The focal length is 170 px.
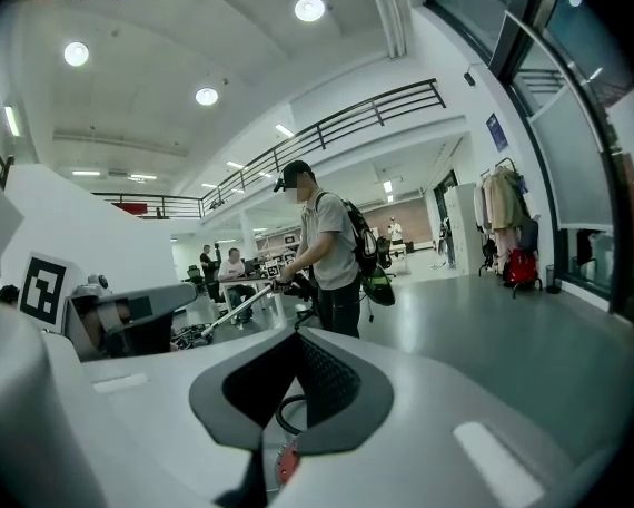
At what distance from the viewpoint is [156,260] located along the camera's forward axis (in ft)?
8.83

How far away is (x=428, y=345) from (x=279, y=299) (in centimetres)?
150.5

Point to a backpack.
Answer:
(365, 241)

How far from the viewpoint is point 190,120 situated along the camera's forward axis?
3.24m

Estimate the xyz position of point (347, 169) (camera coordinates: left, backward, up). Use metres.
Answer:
(-0.596, -2.938, 1.573)

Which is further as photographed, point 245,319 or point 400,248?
point 400,248

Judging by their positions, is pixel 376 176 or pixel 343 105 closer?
pixel 343 105

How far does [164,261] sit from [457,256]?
20.802 feet

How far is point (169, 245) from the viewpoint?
2.98 m

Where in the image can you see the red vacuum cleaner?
(286,463)

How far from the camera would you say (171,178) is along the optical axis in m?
5.45

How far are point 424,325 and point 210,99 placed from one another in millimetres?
5349

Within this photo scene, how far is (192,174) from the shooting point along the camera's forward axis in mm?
5455

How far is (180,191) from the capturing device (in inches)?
243.67

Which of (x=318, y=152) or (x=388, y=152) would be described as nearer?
(x=388, y=152)

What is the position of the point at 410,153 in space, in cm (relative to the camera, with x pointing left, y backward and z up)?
(-175.9, -260.3, 181.3)

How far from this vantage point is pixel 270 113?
3452 millimetres

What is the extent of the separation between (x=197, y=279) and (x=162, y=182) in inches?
197.65

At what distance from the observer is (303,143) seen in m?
3.23
